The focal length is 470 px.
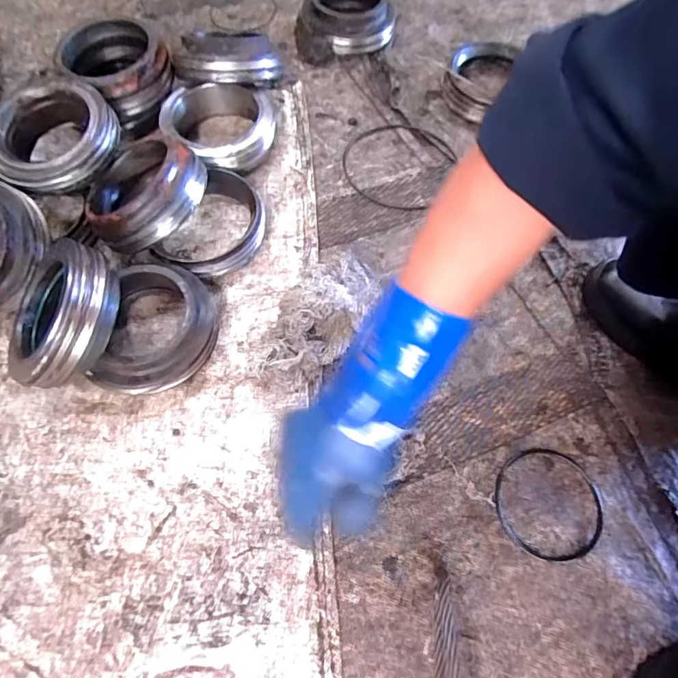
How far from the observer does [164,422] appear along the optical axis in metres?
0.515

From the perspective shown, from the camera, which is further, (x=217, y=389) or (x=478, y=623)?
(x=217, y=389)

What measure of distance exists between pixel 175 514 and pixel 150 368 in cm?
15.5

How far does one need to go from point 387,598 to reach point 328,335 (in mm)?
273

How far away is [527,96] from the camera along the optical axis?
25.1 centimetres

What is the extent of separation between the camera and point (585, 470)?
505mm

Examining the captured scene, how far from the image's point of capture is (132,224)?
0.528m

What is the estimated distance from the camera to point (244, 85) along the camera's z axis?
65.1 cm

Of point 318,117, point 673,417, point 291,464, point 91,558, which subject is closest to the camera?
point 291,464

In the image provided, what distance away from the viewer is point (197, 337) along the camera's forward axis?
1.719ft

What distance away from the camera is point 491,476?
19.65 inches

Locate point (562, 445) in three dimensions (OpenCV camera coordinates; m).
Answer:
(0.248, 0.118, 0.515)

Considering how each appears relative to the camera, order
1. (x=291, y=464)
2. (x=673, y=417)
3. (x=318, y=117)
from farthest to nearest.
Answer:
(x=318, y=117) > (x=673, y=417) > (x=291, y=464)

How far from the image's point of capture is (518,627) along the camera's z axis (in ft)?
1.455

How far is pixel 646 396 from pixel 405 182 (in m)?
0.408

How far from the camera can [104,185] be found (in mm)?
591

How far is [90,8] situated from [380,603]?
104.4 centimetres

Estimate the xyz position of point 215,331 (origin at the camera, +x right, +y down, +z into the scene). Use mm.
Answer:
(-144, -8, 544)

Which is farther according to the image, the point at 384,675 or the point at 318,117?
the point at 318,117

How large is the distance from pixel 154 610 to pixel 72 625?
0.251 feet

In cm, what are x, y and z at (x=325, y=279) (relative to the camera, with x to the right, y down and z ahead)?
(-1.5, -6.8, 53.1)

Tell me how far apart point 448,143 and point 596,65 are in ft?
1.626

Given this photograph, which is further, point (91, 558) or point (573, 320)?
point (573, 320)
